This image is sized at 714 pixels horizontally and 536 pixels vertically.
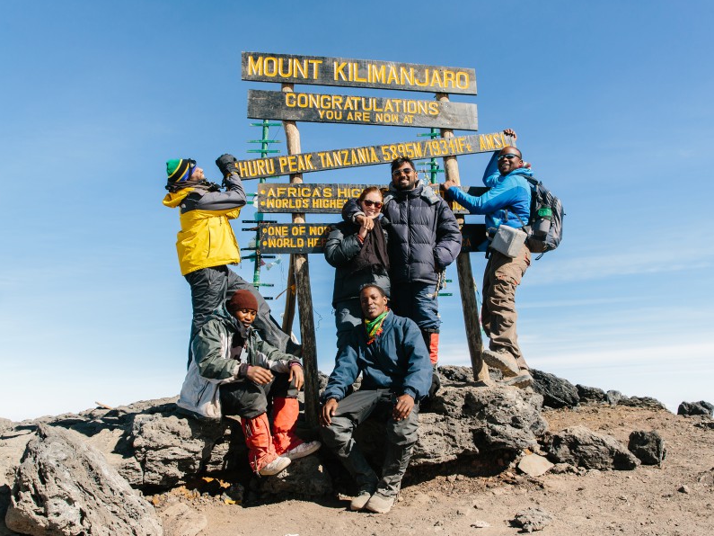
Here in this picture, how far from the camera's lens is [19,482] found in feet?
19.7

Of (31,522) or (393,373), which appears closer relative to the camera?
(31,522)

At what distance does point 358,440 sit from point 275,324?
5.47ft

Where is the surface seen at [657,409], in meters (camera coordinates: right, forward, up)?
(5.18, 11.16, -2.43)

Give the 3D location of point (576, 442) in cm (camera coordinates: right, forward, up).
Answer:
(275, 816, -219)

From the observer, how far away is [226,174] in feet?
26.5

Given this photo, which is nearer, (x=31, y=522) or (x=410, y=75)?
(x=31, y=522)

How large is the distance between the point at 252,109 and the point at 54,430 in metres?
4.54

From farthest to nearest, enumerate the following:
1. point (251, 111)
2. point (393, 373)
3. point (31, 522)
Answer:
1. point (251, 111)
2. point (393, 373)
3. point (31, 522)

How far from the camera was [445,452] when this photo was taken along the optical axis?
747cm

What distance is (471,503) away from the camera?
7.10 metres

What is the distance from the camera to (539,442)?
8515mm

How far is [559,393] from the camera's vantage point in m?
10.7

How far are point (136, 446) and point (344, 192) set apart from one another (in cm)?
407

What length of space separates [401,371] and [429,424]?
977 mm

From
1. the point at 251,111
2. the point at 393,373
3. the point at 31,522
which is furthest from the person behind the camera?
the point at 251,111

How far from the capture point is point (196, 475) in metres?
7.44

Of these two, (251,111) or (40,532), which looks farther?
(251,111)

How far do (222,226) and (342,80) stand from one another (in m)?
2.87

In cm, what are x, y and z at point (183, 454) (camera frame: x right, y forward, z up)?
(-185, 704, -199)

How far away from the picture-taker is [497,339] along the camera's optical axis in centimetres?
856

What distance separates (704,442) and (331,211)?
620 centimetres

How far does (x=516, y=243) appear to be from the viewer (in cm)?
859
